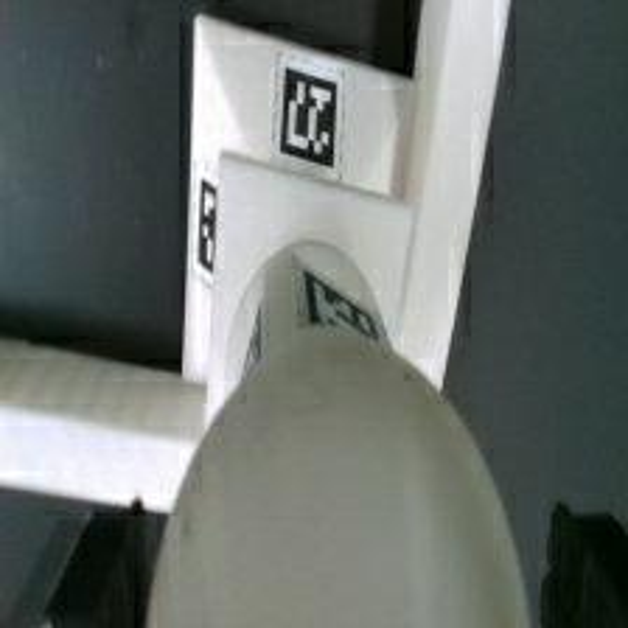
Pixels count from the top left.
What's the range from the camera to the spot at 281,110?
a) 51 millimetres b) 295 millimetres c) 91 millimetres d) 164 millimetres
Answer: d)
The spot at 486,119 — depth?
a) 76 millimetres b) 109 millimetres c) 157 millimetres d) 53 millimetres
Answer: c)
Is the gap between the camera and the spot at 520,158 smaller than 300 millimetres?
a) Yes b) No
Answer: a)
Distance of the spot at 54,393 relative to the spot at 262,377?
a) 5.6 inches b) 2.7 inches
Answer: a)
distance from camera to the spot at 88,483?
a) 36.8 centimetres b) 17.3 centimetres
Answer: b)
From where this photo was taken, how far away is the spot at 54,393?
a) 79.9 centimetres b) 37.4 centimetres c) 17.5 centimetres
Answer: c)
